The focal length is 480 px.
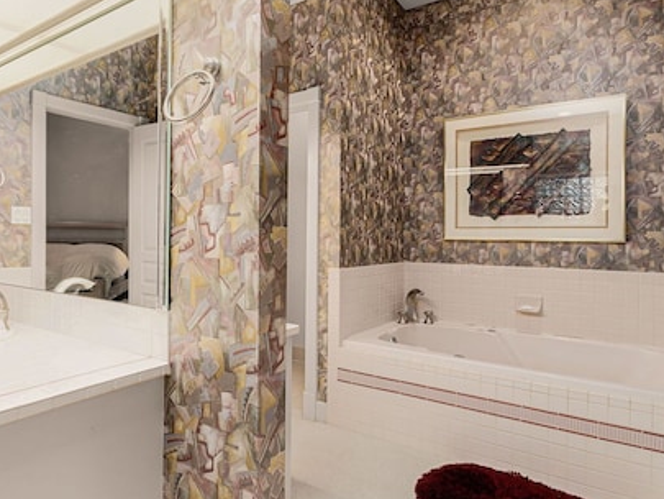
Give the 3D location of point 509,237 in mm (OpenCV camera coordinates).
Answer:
(1185, -90, 3317)

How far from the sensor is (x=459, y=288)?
3.48 m

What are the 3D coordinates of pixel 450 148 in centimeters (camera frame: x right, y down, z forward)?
(84, -73, 348)

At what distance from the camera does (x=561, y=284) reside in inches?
124

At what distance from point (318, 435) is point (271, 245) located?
1.92 meters

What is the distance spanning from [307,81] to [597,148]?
72.4 inches

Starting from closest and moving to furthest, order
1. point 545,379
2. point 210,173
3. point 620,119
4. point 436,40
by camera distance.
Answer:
point 210,173 < point 545,379 < point 620,119 < point 436,40

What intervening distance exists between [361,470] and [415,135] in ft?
7.74

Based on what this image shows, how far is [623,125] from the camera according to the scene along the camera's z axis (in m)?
2.95

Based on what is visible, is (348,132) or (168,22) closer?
(168,22)

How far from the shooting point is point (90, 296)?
1604 millimetres

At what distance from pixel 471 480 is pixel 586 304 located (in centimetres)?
141

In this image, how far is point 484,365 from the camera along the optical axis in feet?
8.29

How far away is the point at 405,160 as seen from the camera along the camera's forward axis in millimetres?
3668

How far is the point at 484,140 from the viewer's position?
337cm

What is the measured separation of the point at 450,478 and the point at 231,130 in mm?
1953

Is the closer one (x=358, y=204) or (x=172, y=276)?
(x=172, y=276)

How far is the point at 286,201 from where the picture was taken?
133 centimetres

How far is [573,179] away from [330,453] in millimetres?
2224

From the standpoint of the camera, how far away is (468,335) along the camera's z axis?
10.8 feet

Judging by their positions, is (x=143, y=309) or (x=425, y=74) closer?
(x=143, y=309)

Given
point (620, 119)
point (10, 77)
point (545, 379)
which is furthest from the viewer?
point (620, 119)

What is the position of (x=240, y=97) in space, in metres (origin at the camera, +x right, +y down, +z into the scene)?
(-0.24, -0.40, 1.22)
